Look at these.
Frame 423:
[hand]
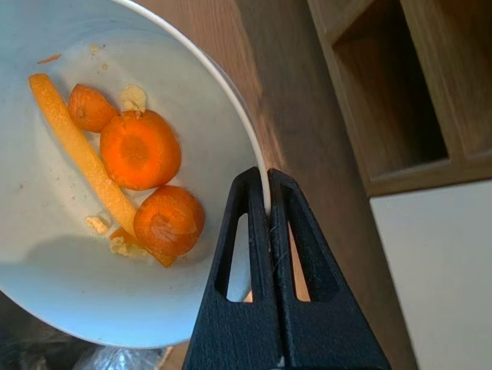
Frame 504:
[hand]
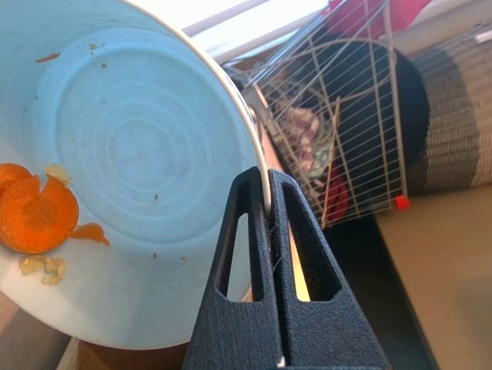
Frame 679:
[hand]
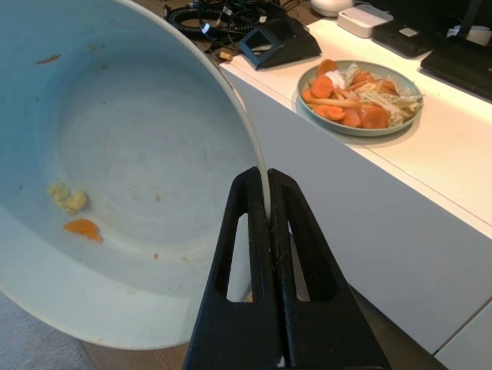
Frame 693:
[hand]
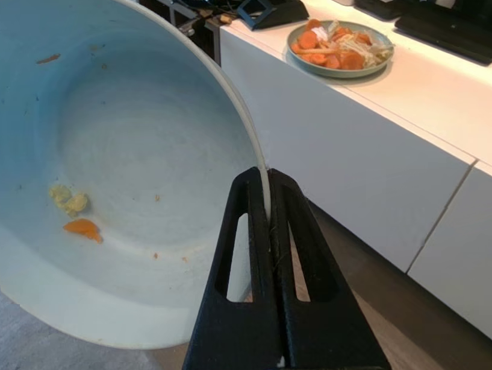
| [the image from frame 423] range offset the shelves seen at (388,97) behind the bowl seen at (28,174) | 320 mm. |
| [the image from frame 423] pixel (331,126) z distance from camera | 621 mm. |
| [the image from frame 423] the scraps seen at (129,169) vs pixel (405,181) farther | Pixel (405,181). |
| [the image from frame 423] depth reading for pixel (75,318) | 150 mm. |
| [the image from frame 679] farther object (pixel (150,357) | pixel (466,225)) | Pixel (150,357). |
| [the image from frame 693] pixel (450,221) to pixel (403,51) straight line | 348 mm. |
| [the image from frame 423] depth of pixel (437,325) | 396 mm. |
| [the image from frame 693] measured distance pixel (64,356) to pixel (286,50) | 756 mm. |
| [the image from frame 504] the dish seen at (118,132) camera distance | 173 mm. |
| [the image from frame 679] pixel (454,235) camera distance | 514 mm. |
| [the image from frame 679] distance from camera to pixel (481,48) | 733 mm. |
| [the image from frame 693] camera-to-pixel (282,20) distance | 848 mm. |
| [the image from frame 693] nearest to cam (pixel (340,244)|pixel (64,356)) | Pixel (64,356). |
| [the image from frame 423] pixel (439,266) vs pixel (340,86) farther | Pixel (340,86). |
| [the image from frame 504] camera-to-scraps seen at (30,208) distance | 164 mm. |
